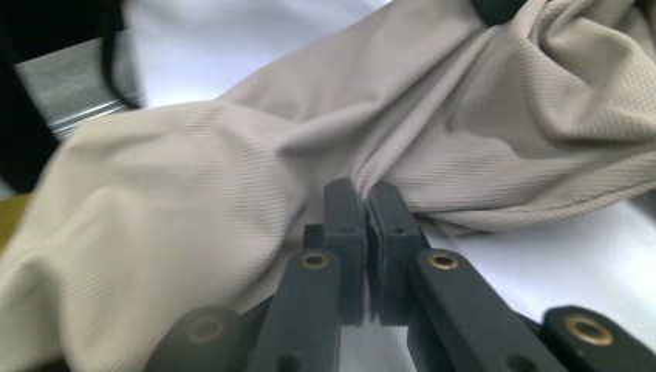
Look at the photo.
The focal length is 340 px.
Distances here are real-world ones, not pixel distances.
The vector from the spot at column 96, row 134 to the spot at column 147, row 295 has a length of 2 in.
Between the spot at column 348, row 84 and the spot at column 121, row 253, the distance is 4 in.
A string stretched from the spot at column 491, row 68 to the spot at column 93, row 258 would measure 5 in.
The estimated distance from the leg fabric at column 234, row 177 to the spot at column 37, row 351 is 3 in.
